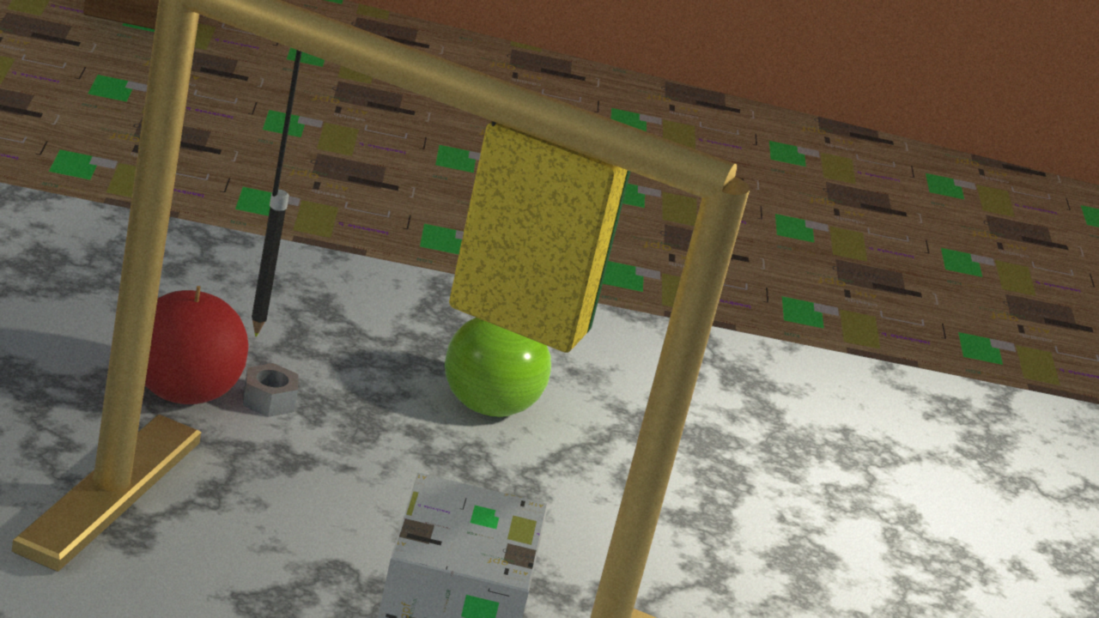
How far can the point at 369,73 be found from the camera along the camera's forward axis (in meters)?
1.23

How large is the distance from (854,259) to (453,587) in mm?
2570

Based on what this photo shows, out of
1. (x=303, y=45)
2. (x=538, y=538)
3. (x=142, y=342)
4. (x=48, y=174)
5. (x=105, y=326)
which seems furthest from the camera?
(x=48, y=174)

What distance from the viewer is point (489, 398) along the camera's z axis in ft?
5.09

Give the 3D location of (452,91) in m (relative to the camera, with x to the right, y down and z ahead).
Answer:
(-0.048, -0.108, 1.219)

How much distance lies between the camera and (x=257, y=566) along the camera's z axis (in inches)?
54.87

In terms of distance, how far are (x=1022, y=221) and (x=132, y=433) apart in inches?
105.14

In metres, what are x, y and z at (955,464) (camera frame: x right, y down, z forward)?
(0.272, 0.105, 1.650)

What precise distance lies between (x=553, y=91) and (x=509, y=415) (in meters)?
2.39

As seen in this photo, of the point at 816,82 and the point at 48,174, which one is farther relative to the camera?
the point at 816,82

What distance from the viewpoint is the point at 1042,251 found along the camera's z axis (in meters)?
3.79

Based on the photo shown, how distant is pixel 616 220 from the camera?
1252mm

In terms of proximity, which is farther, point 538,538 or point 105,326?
point 105,326

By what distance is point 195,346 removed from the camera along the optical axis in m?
1.48

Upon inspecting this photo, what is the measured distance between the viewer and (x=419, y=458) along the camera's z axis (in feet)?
5.00

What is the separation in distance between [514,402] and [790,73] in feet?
8.36

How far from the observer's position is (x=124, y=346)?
136.0 cm
